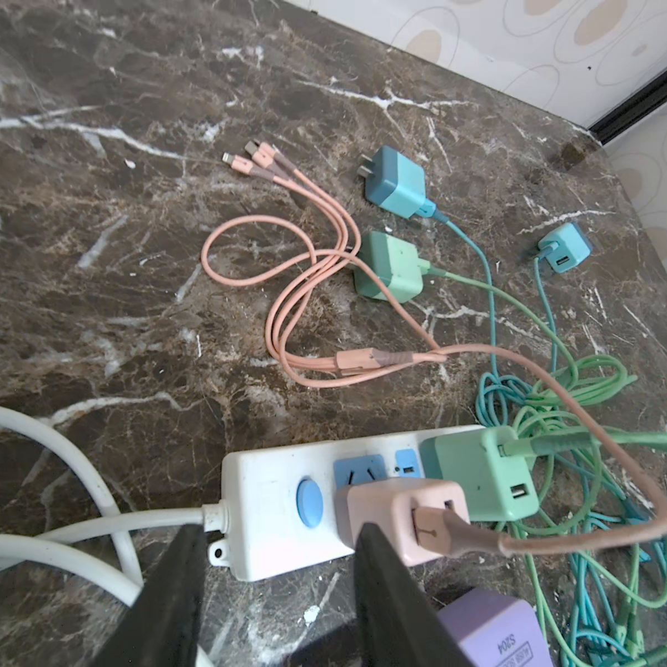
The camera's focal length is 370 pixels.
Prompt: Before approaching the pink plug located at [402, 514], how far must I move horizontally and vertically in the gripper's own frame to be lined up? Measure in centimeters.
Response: 5.1 centimetres right, 4.0 centimetres down

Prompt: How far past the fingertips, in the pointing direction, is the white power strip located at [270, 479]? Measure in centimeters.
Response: roughly 6.8 centimetres

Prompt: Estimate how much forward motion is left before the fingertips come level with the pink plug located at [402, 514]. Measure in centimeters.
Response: roughly 4.1 centimetres

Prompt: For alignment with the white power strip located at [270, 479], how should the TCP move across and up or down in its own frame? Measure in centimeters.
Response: 0.2 centimetres left, 4.9 centimetres down

